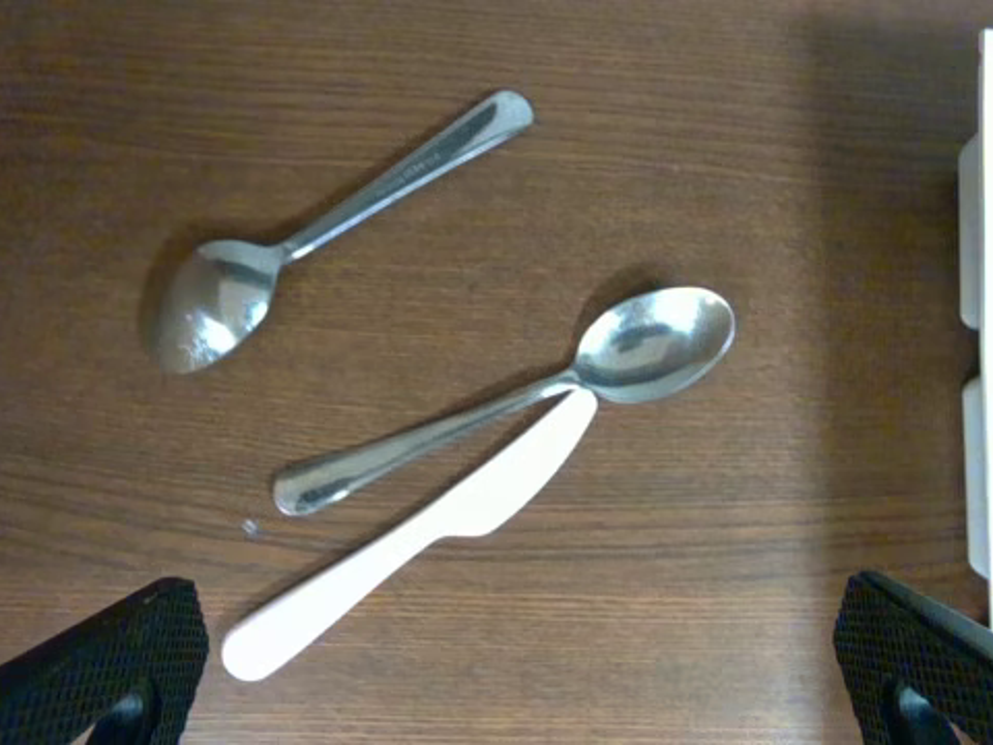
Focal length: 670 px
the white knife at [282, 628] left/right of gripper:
Left
